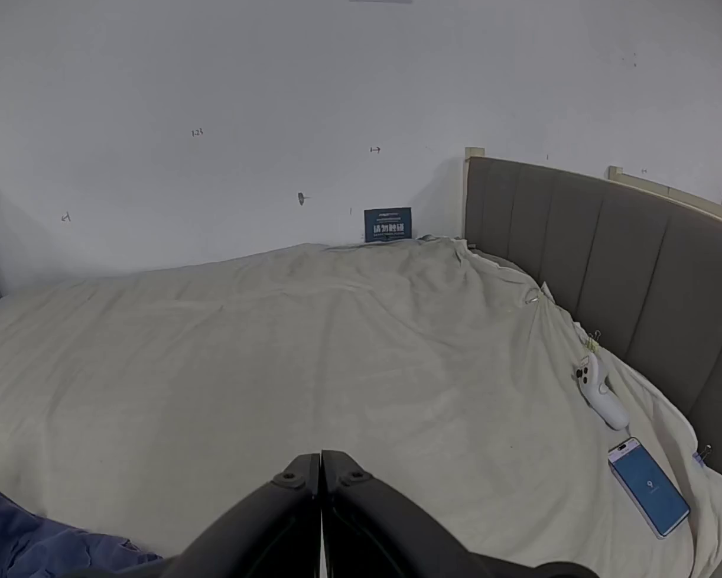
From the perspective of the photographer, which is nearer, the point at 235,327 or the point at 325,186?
the point at 235,327

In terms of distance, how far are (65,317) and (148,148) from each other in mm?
651

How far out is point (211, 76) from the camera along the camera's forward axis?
3.023ft

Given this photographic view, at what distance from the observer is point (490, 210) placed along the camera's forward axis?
96.0 cm

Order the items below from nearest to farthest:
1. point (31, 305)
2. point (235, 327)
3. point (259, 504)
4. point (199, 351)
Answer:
point (259, 504)
point (199, 351)
point (235, 327)
point (31, 305)

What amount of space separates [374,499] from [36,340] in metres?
1.02

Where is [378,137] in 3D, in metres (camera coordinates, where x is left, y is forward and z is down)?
(-0.069, 1.110, -0.529)

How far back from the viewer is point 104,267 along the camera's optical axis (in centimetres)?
109.8

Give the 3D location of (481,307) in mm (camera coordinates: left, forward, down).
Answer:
(-256, 687, 36)

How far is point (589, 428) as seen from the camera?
1.257 ft

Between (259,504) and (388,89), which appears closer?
(259,504)

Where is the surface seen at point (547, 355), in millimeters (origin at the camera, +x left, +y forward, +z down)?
(-327, 524, 110)

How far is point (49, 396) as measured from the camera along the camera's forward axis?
0.43 meters

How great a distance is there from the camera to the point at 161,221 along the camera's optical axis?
1.08 meters

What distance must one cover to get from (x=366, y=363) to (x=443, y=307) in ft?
0.79

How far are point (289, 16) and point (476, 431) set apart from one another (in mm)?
1266

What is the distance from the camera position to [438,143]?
1147 millimetres

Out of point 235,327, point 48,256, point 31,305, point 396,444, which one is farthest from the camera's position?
point 48,256

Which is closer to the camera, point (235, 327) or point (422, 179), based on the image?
point (235, 327)

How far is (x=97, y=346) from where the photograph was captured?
0.59 m

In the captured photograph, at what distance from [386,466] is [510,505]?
16.0 cm

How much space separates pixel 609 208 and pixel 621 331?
218mm

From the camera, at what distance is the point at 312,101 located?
1023mm
